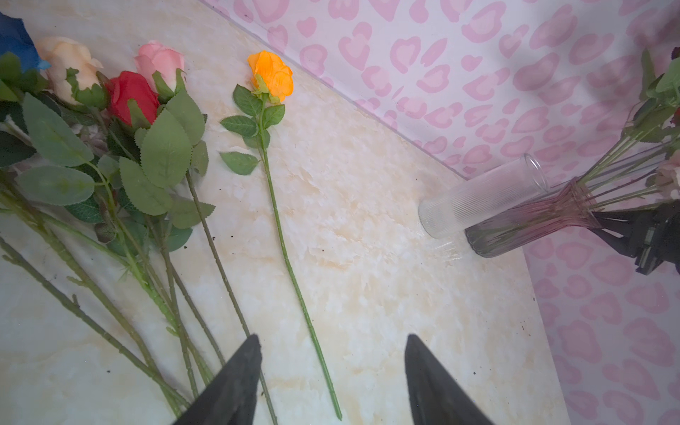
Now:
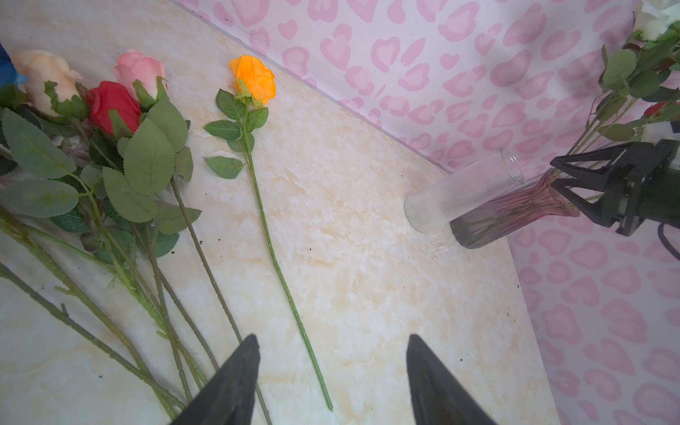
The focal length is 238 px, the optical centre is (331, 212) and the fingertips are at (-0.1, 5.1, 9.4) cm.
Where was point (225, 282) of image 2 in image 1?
[236, 280]
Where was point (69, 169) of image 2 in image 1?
[87, 158]
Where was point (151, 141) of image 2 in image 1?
[169, 133]
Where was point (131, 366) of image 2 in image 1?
[139, 362]
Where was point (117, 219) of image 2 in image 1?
[132, 211]
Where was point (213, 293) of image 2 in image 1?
[224, 291]
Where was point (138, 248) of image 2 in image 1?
[151, 241]
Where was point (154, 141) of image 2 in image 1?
[171, 133]
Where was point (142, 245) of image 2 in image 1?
[155, 239]
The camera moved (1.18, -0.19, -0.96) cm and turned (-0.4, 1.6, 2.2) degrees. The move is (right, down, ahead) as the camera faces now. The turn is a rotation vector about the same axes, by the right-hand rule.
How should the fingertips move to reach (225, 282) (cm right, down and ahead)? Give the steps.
In image 1: (236, 280)
Lens distortion: small
Corrected for the turn = (236, 280) rotated by (0.4, -1.6, -2.2) degrees = (231, 283)
Shift in x = 231 − 225 = 6 px, too small to triangulate
Depth by eye ≈ 28.6 cm
Right of the camera ≈ -12.6 cm
Down from the camera ≈ 7.9 cm
Offset = (right, down, depth) − fingertips = (-12.6, 7.9, 28.6) − (-0.1, 5.1, 9.4) = (-12.5, 2.8, 19.2) cm
Between the fingers? no
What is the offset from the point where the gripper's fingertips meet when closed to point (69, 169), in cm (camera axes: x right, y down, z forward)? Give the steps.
In image 1: (87, 158)
Lens distortion: small
Corrected for the turn = (87, 158) rotated by (0.4, -1.6, -2.2) degrees = (71, 164)
Shift in y = 164 − 169 = -5 px, too small to triangulate
Depth by eye ≈ 20.5 cm
Right of the camera ≈ -22.5 cm
Down from the camera ≈ -3.5 cm
Offset = (right, down, depth) − fingertips = (-22.5, -3.5, 20.5) − (-0.1, 5.1, 9.4) = (-22.4, -8.6, 11.1) cm
Between the fingers? no
